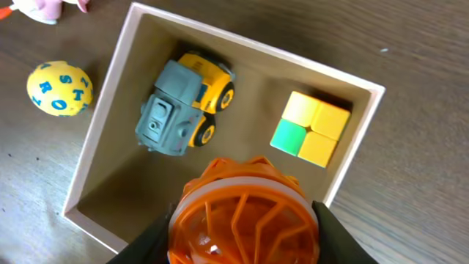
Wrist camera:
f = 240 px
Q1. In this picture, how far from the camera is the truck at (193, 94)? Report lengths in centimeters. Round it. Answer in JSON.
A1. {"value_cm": 21}

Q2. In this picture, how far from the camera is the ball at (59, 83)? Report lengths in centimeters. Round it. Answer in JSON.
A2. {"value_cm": 27}

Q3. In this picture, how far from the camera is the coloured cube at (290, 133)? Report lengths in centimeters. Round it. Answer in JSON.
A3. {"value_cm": 21}

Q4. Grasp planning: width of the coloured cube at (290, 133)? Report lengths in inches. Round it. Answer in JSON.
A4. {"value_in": 1}

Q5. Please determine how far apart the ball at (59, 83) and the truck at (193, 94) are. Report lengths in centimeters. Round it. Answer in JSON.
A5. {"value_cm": 18}

